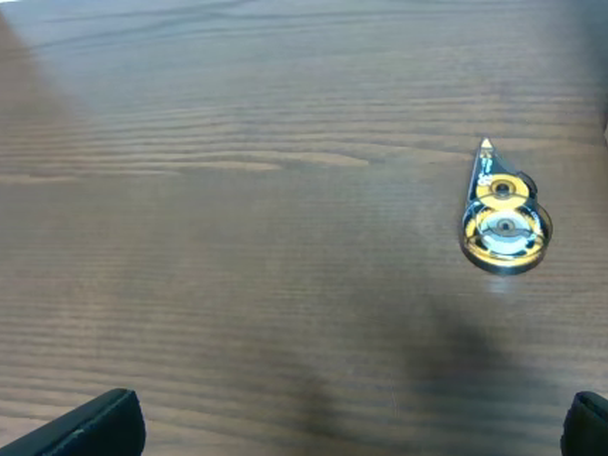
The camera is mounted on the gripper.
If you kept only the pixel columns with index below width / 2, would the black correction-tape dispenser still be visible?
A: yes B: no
B
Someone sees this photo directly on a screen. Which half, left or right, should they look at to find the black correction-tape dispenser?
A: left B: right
B
